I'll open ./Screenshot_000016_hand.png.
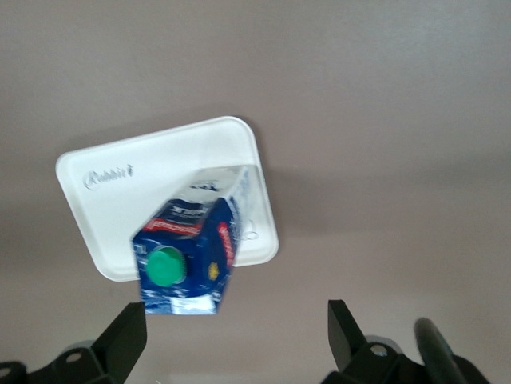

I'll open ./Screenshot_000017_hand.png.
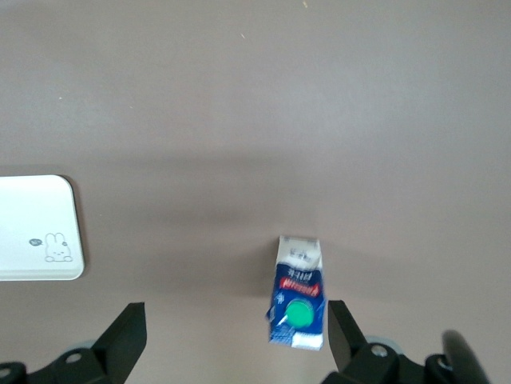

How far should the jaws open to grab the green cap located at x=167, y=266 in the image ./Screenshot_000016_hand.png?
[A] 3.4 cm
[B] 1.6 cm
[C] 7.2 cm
[A]
